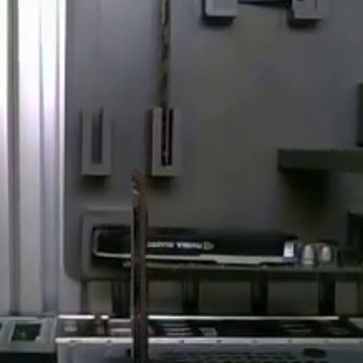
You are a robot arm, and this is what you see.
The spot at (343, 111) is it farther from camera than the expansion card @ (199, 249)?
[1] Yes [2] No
[1] Yes
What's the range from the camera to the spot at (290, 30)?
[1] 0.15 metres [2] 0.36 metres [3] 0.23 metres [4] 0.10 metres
[2] 0.36 metres
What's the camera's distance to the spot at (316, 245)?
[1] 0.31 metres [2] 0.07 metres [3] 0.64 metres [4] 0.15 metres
[1] 0.31 metres
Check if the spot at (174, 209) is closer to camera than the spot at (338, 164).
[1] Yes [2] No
[2] No
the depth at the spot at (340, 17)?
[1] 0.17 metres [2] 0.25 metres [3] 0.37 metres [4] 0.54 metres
[3] 0.37 metres
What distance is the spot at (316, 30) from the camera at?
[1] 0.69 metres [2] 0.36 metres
[2] 0.36 metres
